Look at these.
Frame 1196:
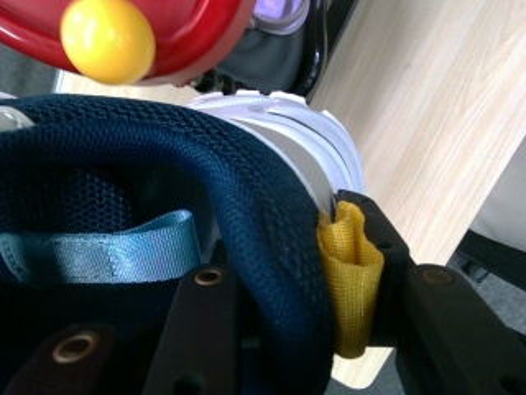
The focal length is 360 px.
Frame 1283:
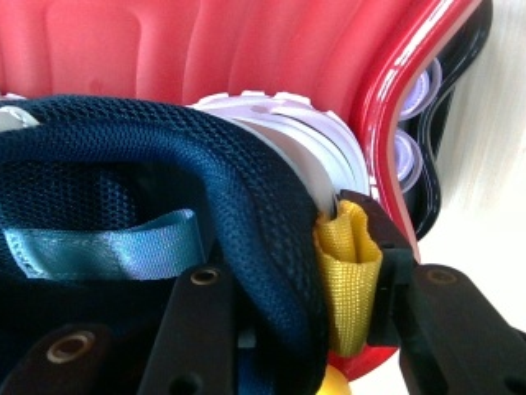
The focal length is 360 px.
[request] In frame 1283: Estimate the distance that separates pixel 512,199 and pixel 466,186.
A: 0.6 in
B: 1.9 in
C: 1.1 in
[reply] B
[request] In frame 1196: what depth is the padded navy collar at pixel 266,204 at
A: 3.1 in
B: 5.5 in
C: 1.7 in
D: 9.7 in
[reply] A
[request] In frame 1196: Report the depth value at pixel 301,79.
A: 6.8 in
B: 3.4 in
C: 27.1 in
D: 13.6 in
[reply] D
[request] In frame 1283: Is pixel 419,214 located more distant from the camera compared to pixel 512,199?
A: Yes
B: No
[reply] B
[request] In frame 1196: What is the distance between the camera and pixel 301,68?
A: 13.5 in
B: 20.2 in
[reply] A
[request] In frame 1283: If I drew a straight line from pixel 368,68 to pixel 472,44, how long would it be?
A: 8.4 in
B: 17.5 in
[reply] A
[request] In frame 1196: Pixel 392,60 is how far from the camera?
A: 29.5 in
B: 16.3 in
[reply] B
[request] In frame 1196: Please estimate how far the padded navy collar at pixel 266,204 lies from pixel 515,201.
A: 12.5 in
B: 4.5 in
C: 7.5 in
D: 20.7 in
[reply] D
